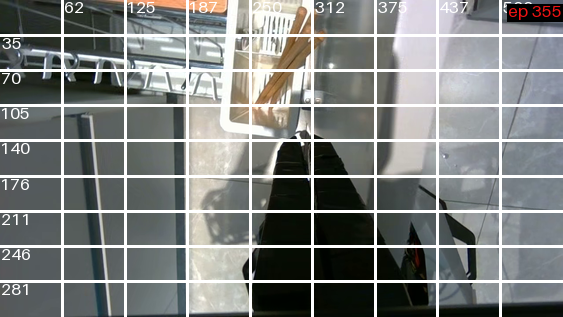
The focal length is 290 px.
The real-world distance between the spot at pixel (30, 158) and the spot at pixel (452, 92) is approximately 0.959 metres.
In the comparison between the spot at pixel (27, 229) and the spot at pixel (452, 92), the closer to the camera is the spot at pixel (27, 229).
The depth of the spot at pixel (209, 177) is 0.925 metres.
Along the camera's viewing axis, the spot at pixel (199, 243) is 1.003 metres out.
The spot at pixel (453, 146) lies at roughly 0.869 metres from the camera.
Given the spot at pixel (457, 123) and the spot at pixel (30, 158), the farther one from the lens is the spot at pixel (457, 123).
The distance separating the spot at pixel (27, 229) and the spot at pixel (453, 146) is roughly 1.004 metres.
